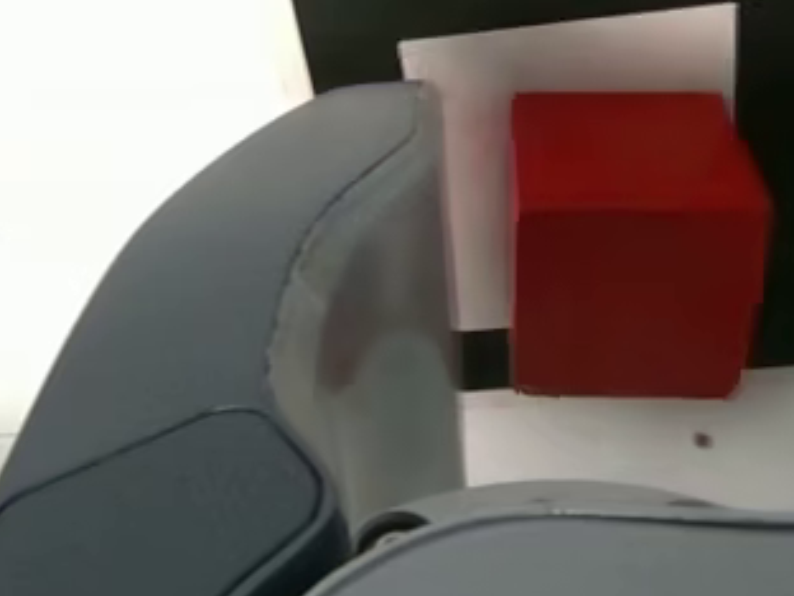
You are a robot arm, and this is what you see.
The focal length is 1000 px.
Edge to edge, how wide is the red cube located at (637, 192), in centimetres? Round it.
4 cm.
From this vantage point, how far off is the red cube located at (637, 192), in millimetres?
158 mm.
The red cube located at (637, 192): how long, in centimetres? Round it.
5 cm.
